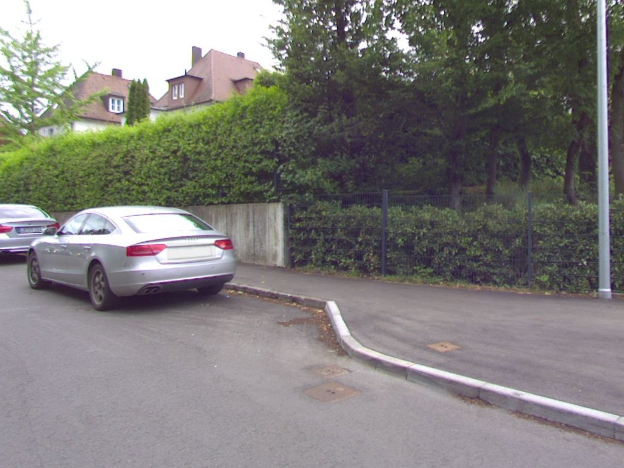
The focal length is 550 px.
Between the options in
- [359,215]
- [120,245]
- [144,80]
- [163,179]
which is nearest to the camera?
[120,245]

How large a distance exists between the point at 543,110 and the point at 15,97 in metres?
32.9

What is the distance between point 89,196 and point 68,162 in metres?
2.19

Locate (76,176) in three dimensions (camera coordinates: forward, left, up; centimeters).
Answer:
(1848, 736, 180)

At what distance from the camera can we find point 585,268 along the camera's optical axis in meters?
7.94

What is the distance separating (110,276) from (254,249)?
4367mm

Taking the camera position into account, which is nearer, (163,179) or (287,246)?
(287,246)

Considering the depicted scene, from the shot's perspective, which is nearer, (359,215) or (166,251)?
(166,251)

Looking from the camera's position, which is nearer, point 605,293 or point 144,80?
point 605,293

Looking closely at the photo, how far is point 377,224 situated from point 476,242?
1.83 meters

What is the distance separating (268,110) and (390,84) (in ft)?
8.91

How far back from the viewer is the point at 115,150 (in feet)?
55.6

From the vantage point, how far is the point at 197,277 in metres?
7.70

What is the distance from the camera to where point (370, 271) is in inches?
382

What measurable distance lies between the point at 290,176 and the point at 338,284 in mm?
2607

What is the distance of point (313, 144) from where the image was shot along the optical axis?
1085 cm

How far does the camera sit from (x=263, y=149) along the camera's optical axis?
11420 mm

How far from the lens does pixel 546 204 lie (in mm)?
9467

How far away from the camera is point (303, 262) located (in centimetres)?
1095

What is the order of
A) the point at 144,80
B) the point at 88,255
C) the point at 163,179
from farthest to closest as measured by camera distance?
1. the point at 144,80
2. the point at 163,179
3. the point at 88,255

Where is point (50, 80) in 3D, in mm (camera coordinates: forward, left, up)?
(38165, 17039, 9897)

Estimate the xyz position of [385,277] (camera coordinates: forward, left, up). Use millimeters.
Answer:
(9443, -1272, -738)

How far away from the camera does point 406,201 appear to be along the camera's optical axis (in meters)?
12.2
